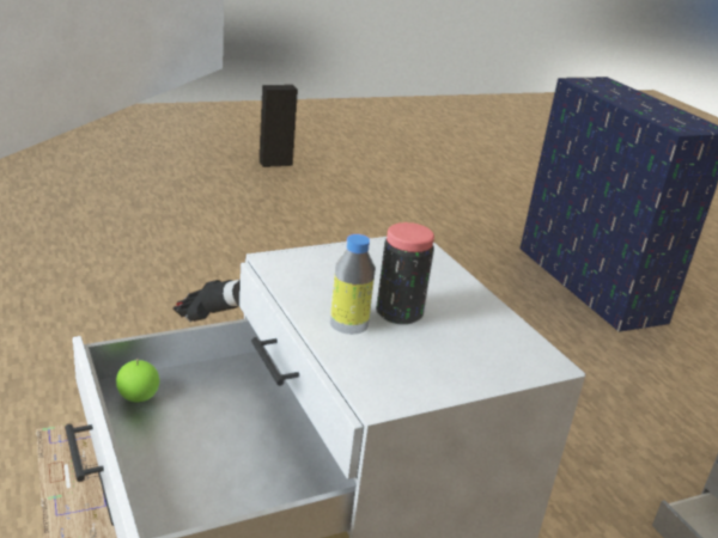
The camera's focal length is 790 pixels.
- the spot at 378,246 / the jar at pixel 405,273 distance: 25.8 cm
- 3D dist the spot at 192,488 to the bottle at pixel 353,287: 34.2 cm
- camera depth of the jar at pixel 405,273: 107.1 cm
